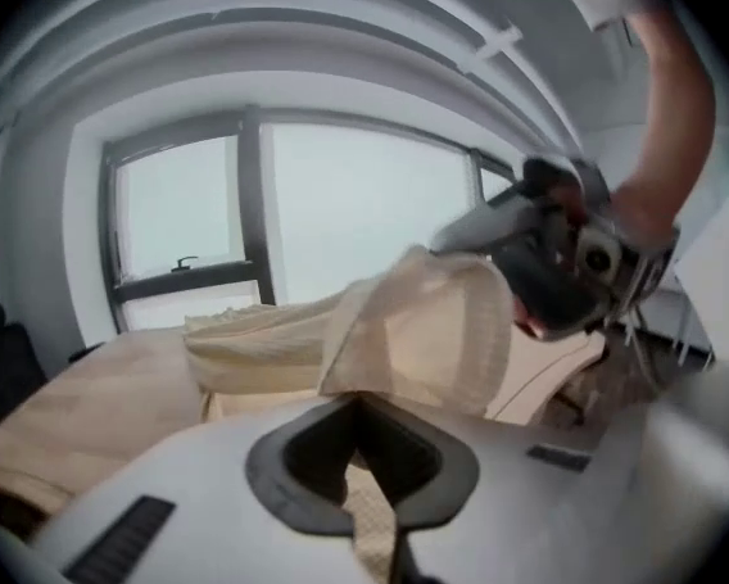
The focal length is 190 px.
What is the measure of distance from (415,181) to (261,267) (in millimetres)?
1134

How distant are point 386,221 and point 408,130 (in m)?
0.67

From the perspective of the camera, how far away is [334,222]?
42.27 inches

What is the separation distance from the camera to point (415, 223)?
4.228 feet

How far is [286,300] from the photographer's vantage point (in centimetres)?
104.8

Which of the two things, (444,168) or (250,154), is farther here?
(444,168)

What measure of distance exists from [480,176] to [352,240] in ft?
4.16

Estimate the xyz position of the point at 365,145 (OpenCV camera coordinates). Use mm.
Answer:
(14, -914, 1048)

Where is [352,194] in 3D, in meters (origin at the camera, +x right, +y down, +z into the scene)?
(-0.068, -0.581, 1.081)

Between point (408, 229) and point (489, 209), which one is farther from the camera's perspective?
point (408, 229)

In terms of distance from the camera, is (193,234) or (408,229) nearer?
(193,234)

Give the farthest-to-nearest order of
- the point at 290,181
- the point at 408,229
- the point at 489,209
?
the point at 408,229, the point at 290,181, the point at 489,209

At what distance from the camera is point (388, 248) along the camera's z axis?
1238 mm

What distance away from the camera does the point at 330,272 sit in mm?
1118

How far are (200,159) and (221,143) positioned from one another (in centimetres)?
14.0

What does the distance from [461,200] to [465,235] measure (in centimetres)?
166.1

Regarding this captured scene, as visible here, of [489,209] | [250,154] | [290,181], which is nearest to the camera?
[489,209]

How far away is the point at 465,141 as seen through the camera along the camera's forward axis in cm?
122.1

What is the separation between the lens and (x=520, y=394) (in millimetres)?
208

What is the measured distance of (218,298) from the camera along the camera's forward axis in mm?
869

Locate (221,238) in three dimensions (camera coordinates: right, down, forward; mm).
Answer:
(-745, -290, 850)

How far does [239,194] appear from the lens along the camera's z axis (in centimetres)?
78.2

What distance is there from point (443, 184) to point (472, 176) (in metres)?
0.34
